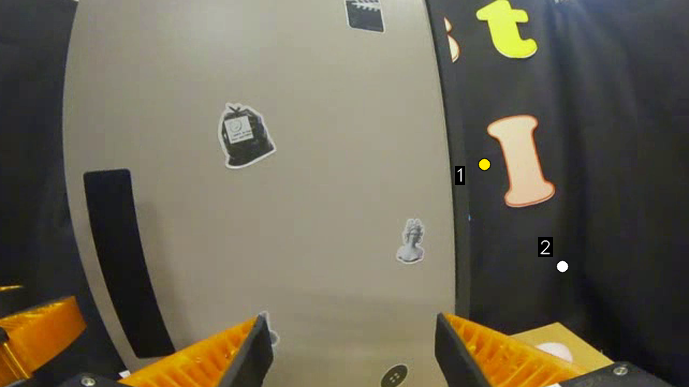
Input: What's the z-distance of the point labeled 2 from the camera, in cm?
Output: 88.3 cm
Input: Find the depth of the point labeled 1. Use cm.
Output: 92.1 cm
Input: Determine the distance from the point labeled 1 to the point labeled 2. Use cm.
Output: 45.2 cm
